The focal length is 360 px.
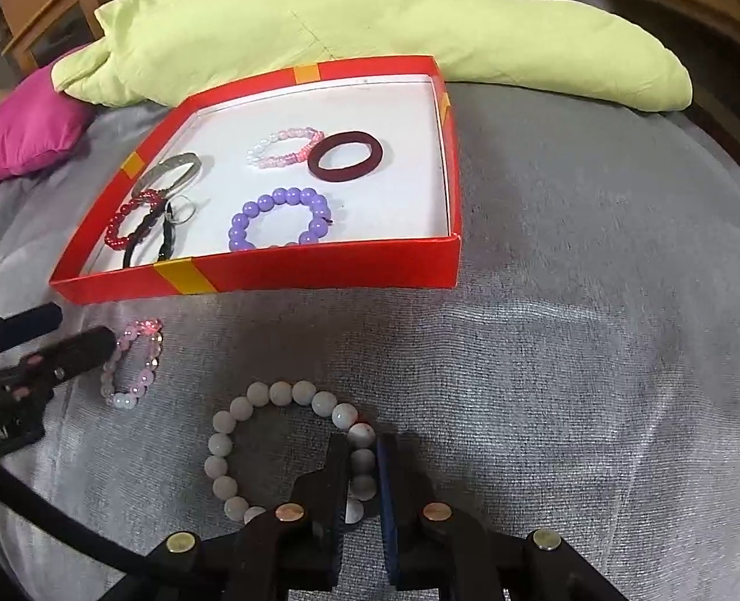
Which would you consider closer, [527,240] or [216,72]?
[527,240]

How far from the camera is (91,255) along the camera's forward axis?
0.707 ft

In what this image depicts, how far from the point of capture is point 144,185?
9.90 inches

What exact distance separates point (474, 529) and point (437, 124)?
255 mm

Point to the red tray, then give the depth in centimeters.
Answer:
[261,277], 15.9 centimeters

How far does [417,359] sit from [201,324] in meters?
0.106

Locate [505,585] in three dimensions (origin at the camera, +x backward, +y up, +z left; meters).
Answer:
(-0.055, -0.062, -0.031)

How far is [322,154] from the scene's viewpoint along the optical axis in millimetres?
219

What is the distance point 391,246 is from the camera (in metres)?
0.136

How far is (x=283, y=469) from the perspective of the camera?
4.66 inches

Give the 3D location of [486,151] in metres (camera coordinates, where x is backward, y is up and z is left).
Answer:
(-0.222, 0.106, -0.080)

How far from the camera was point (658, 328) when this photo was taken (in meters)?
0.134

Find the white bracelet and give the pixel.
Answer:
(261,399)

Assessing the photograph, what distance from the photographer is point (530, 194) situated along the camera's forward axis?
19.3 cm

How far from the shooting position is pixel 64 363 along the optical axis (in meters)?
0.111

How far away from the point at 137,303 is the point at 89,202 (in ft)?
0.746

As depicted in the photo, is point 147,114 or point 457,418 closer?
point 457,418

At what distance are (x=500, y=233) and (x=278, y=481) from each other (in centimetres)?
15.6

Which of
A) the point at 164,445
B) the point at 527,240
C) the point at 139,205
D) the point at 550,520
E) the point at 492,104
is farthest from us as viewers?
the point at 492,104
